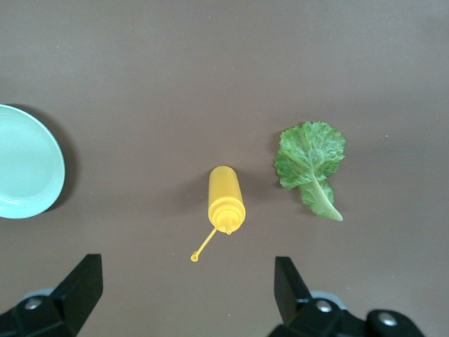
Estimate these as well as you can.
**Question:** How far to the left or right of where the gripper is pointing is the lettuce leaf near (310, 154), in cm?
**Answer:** 17.7 cm right

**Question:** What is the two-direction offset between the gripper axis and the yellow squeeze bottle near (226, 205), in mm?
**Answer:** 33 mm right / 26 mm down

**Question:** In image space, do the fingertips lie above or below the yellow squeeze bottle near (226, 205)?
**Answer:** below

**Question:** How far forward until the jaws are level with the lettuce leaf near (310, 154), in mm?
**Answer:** 316 mm

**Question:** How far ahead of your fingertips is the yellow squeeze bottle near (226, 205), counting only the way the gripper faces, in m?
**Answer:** 0.200 m

